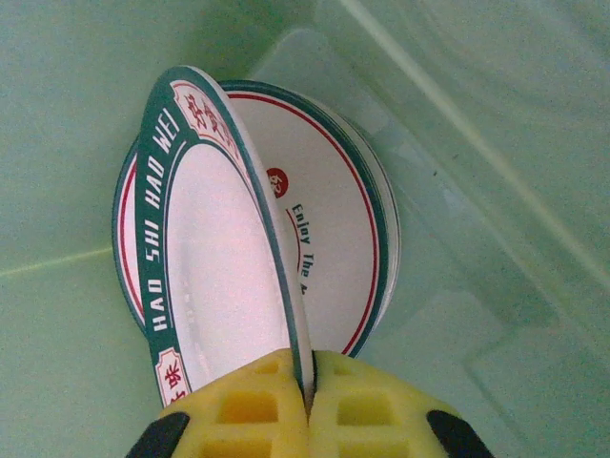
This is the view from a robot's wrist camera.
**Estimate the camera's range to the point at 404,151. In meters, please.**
0.21 metres from the camera.

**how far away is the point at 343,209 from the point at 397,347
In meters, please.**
Straight line: 0.10 metres.

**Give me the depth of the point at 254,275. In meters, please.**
The depth is 0.15 metres.

